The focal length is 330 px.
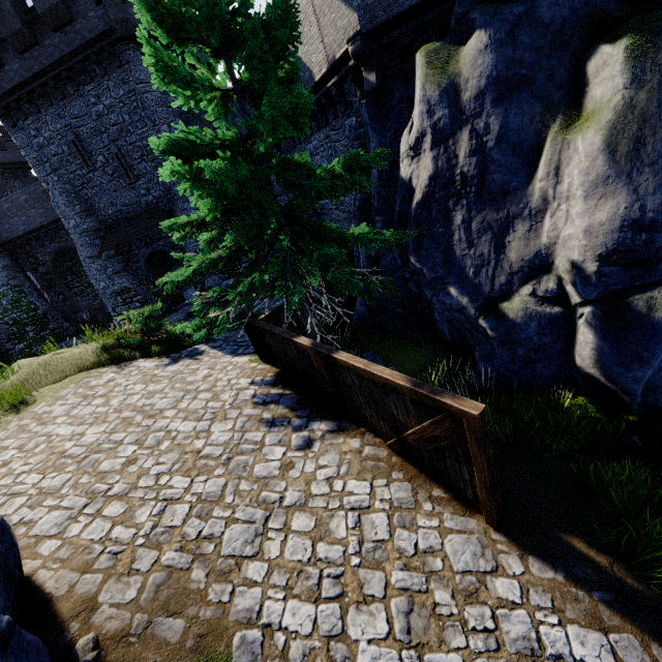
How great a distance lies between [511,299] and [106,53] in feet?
75.5

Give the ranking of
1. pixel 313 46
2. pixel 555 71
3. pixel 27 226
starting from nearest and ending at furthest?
pixel 555 71 < pixel 313 46 < pixel 27 226

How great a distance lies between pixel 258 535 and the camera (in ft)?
14.4

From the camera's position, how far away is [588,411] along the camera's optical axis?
6.42m

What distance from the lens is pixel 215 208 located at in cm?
642

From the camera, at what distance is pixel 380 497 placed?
458cm

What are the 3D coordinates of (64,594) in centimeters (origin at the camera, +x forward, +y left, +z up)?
(383, 308, -305)

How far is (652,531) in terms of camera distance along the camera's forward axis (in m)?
4.03

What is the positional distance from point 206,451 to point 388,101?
10.6 m

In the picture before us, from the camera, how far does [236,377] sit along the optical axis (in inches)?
313

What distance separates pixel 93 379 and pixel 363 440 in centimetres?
783

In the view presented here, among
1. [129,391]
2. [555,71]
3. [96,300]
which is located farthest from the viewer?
[96,300]

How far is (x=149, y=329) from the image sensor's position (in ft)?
35.6

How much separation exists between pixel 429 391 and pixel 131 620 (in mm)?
4112

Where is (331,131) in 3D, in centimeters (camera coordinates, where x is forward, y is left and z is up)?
(1396, -2, 840)

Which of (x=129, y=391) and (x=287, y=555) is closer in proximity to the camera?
(x=287, y=555)

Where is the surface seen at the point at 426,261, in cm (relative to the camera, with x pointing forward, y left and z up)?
(834, -241, 176)

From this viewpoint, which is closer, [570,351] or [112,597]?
[112,597]

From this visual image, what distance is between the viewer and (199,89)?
6.48 m

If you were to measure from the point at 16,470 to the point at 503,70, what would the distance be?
1229cm

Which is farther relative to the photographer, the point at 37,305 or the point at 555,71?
the point at 37,305

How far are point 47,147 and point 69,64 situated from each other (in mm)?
5136

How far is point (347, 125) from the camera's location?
1265 cm
